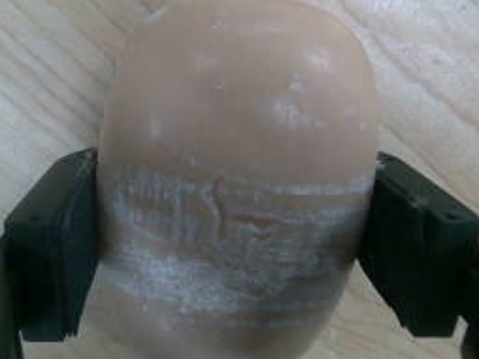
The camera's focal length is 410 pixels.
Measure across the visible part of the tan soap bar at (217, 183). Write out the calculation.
Physical size ~ 5.1 cm
Opposite edges: (99, 168), (366, 202)
Size in the image = sqrt((366 - 99)**2 + (202 - 168)**2) = 269 px
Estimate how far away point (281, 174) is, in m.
0.070
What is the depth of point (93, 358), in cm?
12.9
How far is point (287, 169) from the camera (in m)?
0.069
